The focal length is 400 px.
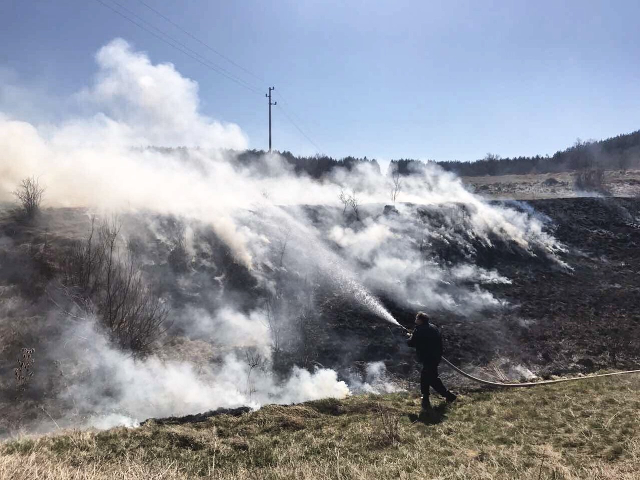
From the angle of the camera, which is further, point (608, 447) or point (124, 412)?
point (124, 412)

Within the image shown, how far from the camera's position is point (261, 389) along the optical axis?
1010 cm

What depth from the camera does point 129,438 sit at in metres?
5.88

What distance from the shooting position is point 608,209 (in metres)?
30.5

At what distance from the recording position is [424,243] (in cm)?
2309

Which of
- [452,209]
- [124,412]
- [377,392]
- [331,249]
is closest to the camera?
[124,412]

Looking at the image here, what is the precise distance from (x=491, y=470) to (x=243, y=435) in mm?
3647

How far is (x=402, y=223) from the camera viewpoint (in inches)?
1011

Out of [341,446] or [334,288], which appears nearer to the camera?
[341,446]

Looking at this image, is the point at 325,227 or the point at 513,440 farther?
the point at 325,227

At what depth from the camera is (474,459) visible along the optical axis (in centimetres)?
472

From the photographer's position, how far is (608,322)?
14914 mm

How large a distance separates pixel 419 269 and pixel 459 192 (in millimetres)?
20348

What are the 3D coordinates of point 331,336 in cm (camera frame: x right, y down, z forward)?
(39, 325, 1339)

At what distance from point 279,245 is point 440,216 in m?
12.9

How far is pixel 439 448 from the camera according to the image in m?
5.29

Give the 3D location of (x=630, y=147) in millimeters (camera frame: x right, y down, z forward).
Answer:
(57564, -17209, 73938)

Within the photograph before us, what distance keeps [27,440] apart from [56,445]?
1.65ft

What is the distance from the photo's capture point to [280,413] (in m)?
7.13

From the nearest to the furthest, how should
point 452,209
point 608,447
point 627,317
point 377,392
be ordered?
1. point 608,447
2. point 377,392
3. point 627,317
4. point 452,209

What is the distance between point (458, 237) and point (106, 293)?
1977 cm

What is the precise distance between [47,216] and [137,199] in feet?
12.5

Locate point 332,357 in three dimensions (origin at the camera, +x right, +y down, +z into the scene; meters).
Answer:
(0.39, 3.60, 12.19)
